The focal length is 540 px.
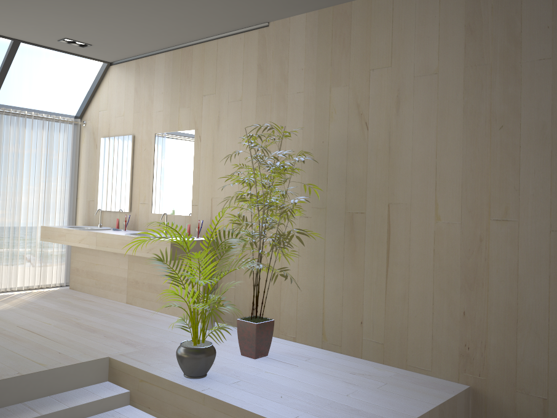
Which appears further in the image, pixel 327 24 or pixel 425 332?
pixel 327 24

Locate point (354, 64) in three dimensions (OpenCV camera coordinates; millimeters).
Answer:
(593, -1126, 4210)

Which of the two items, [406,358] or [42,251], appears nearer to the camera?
[406,358]

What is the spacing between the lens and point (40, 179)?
6380mm

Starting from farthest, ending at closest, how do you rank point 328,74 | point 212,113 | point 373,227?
1. point 212,113
2. point 328,74
3. point 373,227

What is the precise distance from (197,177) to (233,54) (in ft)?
4.10

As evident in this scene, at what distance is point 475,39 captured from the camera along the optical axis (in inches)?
142

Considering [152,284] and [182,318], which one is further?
[152,284]

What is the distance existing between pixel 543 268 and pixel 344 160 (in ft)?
5.26

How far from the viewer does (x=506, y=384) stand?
3.47 meters

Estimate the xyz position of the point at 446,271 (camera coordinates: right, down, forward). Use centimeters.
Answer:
(113, 42, 372)

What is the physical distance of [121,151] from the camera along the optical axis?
6.21 meters

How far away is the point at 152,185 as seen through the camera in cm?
585

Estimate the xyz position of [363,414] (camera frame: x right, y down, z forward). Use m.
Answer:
(0.46, 1.12, 3.05)

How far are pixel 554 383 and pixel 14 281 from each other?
5.51 metres

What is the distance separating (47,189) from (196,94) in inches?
95.3

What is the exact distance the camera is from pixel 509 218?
11.3ft

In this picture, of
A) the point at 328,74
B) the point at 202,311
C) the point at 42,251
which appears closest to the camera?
the point at 202,311

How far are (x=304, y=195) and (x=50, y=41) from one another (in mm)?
3285

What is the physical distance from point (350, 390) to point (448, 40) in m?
2.41

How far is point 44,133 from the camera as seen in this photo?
253 inches

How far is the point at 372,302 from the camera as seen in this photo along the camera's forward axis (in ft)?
13.4

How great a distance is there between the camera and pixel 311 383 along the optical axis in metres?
3.52
